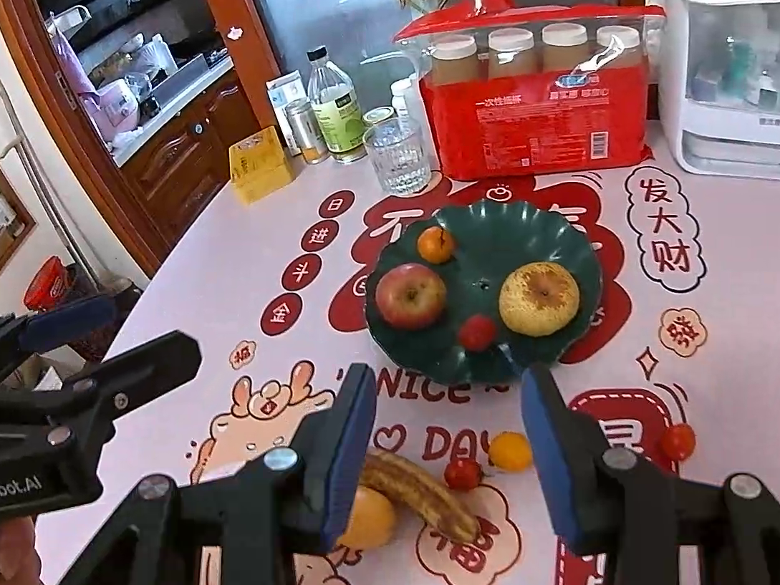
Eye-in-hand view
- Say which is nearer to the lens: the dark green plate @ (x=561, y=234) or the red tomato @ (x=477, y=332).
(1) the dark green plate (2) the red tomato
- 2
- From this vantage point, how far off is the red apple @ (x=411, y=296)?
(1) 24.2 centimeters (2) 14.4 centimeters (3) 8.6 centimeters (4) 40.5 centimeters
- 4
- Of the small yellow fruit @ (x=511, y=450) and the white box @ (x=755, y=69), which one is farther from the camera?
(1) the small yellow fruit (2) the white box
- 2
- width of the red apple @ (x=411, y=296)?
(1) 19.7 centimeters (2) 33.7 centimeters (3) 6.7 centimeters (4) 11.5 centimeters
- 3
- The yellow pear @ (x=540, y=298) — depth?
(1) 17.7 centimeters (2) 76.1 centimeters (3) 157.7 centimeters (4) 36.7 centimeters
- 4
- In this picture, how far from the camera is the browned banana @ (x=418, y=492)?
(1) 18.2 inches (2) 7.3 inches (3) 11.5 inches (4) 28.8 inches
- 3
